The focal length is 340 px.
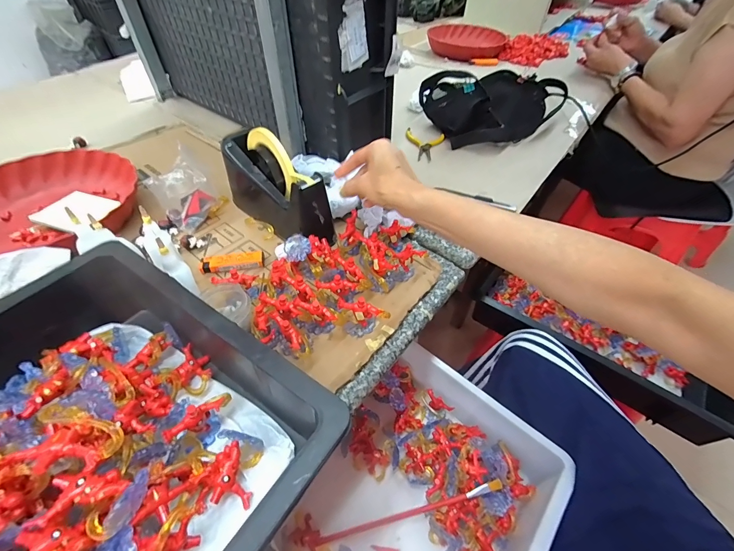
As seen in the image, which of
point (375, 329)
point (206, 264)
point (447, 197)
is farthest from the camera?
point (206, 264)

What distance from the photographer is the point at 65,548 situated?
203 mm

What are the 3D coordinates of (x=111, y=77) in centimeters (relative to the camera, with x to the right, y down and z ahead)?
(-69.4, -53.8, 92.3)

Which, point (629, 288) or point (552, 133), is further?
point (552, 133)

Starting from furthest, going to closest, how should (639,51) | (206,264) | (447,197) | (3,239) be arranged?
(639,51) → (3,239) → (206,264) → (447,197)

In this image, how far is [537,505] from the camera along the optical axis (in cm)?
45.6

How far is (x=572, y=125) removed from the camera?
2.567 feet

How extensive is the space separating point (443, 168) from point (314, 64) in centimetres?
28.3

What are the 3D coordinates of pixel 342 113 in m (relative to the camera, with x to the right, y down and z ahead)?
(-0.038, -0.249, 0.524)

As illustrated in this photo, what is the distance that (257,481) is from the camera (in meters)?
0.28

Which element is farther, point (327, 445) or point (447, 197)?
point (447, 197)

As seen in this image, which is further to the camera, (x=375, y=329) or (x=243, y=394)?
(x=375, y=329)

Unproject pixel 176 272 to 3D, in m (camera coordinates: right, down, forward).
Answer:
(-0.205, -0.004, 0.365)

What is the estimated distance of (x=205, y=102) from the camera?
0.78 meters

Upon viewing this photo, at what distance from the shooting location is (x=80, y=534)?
0.21 metres

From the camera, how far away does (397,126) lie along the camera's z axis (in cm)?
74.0

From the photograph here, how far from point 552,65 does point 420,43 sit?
1.479 ft

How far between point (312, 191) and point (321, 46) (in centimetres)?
21.6

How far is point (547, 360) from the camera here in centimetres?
50.9

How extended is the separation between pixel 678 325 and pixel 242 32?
27.04 inches

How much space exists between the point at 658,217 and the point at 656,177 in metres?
0.16

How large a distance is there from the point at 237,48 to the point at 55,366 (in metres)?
0.56

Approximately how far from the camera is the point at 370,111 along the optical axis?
23.57 inches
